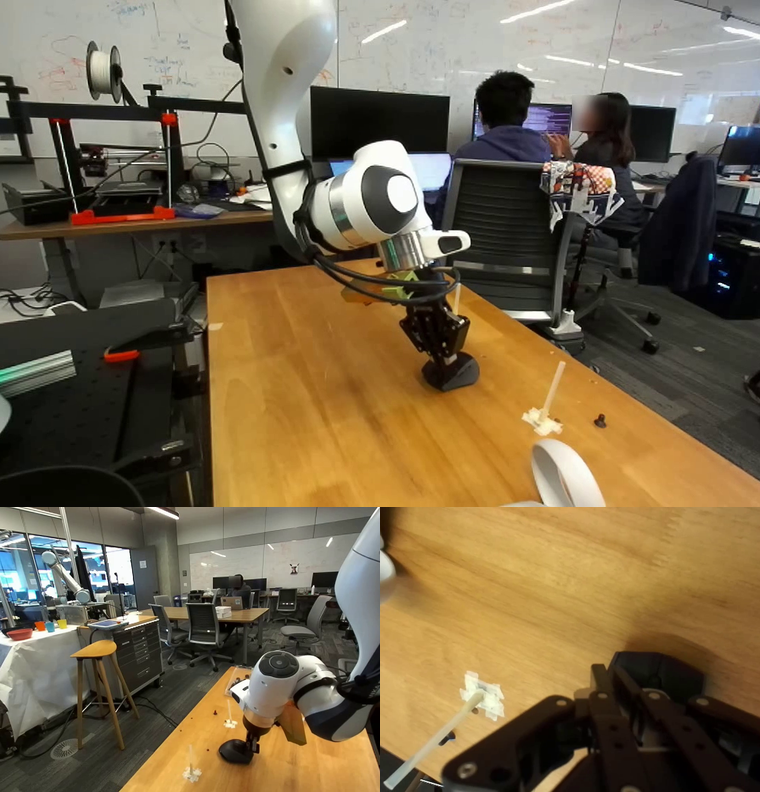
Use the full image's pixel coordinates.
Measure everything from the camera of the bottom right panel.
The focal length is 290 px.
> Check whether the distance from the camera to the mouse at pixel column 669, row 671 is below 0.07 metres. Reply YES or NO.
NO.
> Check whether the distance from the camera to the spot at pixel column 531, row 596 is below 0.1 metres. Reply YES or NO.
NO.
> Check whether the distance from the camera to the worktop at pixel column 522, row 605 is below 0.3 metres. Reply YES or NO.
YES.
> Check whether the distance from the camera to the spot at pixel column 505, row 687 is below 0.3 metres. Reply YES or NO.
YES.
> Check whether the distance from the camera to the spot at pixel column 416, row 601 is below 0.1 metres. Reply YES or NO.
NO.
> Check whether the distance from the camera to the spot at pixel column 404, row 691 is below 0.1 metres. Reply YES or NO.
NO.
